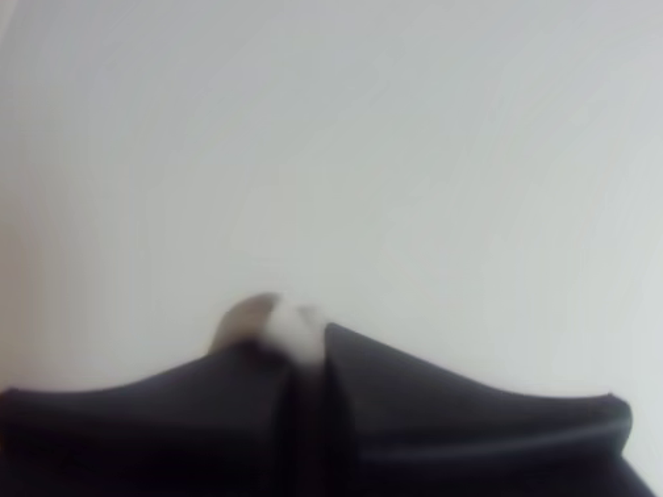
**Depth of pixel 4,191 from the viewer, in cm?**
72.6

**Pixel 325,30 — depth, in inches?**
22.5

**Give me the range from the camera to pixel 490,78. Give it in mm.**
514

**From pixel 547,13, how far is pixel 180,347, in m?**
0.680

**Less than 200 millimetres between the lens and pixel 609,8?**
No.

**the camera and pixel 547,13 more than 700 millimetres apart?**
No.

